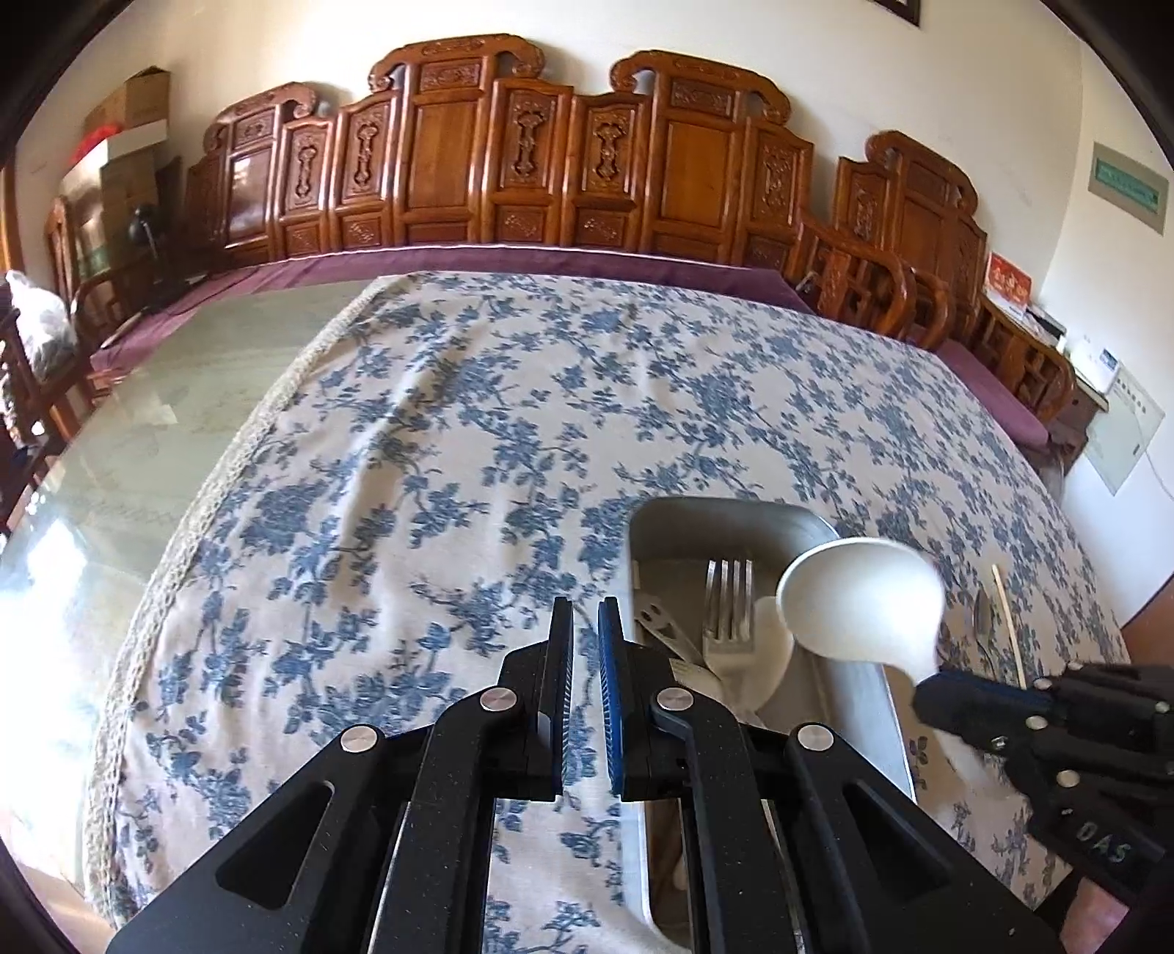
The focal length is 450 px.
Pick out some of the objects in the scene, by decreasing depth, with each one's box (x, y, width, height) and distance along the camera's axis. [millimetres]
carved wooden armchair: [784, 216, 131, 123], 859 mm
blue floral tablecloth: [84, 273, 1040, 679], 280 mm
metal tray: [621, 498, 294, 448], 257 mm
silver fork: [702, 559, 52, 123], 216 mm
white spoon: [737, 596, 57, 116], 207 mm

